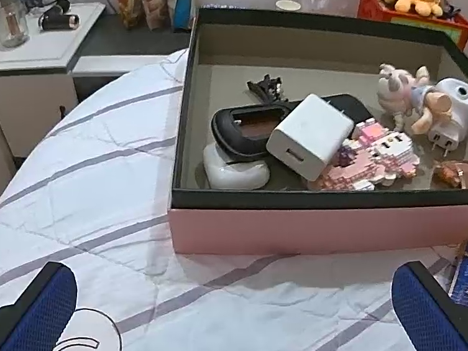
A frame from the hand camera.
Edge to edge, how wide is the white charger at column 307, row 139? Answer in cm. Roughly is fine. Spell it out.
Four centimetres
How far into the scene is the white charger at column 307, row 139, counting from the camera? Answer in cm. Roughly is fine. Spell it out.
Twenty-three centimetres
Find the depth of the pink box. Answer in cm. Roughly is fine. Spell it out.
Thirty-nine centimetres
